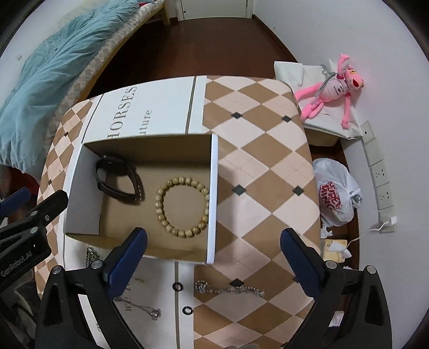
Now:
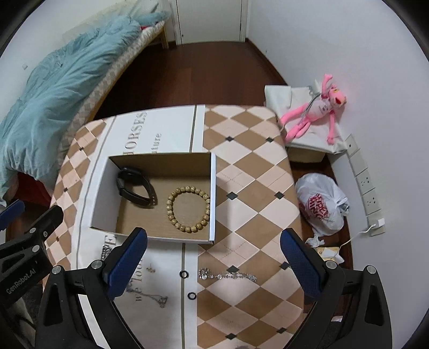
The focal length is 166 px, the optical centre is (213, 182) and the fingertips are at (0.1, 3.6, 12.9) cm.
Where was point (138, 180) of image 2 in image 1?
[122, 170]
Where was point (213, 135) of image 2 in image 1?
[216, 110]
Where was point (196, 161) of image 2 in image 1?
[193, 144]
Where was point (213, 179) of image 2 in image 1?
[214, 169]
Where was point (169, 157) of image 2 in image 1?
[159, 140]
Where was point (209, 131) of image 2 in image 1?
[211, 106]
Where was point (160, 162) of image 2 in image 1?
[148, 147]
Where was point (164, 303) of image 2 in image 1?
[156, 315]
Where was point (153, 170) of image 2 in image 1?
[140, 157]
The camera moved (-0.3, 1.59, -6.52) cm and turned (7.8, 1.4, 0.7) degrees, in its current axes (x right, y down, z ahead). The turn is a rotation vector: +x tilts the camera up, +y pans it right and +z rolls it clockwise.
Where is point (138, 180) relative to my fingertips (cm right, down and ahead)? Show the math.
In image 1: (122, 170)
Lens distortion: too large to triangulate
Depth by eye ≈ 27.8 cm
Right of the camera ≈ -13.4 cm
Down from the camera ≈ -0.4 cm
From the fingertips = (right, down, depth) - fingertips = (-13.4, -0.4, 27.8) - (0.1, 3.6, 12.9) = (-13.5, -4.0, 14.9) cm
Between the fingers? no
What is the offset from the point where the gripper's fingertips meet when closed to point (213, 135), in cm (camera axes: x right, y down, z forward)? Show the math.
In image 1: (216, 110)
Lens distortion: small
With the camera's turn undone = (216, 110) rotated by (-7.8, -1.4, -0.7) degrees = (211, 136)
Shift in x = 211 - 213 = -2 px, too small to triangulate
Depth by eye ≈ 32.7 cm
Right of the camera ≈ 0.0 cm
Down from the camera ≈ -9.6 cm
From the fingertips = (right, down, depth) - fingertips = (0.0, -9.6, 32.7) - (0.1, 3.6, 12.9) = (-0.1, -13.2, 19.8) cm
Between the fingers? no
